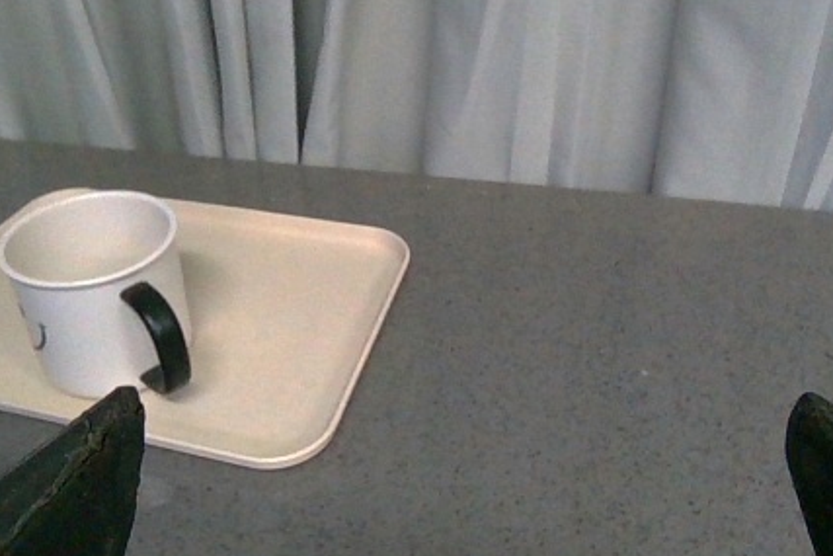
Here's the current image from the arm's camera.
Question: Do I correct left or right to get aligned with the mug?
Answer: left

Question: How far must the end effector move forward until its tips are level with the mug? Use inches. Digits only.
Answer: 12.6

